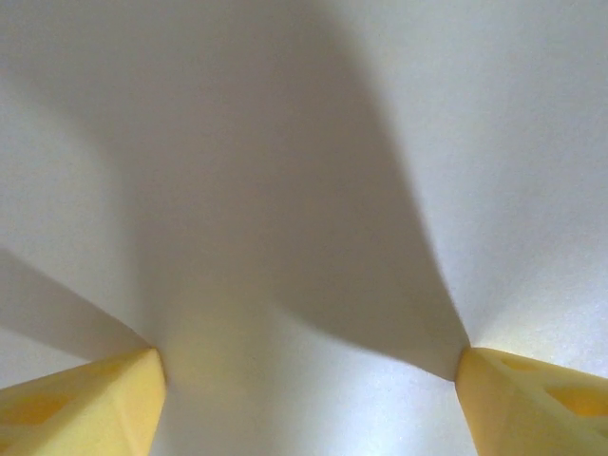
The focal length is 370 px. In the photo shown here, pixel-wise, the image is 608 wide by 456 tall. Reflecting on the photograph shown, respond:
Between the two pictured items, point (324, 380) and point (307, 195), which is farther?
point (324, 380)

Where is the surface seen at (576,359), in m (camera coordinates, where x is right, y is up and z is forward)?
(0.067, -0.032, 0.091)

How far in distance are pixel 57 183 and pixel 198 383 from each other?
58 millimetres

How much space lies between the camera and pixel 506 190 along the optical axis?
0.239 feet

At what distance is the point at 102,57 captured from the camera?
6.4 centimetres

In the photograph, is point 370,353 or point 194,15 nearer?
point 194,15

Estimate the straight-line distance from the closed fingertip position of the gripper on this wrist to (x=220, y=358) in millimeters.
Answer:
23

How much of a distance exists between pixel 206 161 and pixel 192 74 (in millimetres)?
16

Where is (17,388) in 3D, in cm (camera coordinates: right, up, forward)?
(-5.5, -3.1, 7.1)

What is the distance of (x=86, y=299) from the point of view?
0.283ft

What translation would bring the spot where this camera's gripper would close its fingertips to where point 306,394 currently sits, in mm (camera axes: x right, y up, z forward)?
(-1, -9, 4)

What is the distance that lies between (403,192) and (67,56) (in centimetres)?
6.5

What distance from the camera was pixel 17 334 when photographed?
9.1 cm

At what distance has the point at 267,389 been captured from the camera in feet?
0.32

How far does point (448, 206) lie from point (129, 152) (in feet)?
0.21

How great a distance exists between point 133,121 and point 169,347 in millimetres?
54

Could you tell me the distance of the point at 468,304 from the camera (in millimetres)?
84

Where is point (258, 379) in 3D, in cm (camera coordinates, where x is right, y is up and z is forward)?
(-1.2, -3.9, 9.5)

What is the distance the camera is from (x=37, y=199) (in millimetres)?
76

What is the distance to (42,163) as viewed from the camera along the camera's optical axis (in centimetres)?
7.3

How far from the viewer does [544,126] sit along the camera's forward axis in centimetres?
6.8

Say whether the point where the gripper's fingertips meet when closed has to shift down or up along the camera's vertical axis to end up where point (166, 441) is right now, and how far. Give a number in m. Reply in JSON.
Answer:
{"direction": "down", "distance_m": 0.027}

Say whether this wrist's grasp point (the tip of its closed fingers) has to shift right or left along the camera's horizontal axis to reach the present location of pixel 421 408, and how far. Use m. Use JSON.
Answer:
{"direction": "right", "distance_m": 0.030}

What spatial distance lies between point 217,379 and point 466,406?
0.06 metres
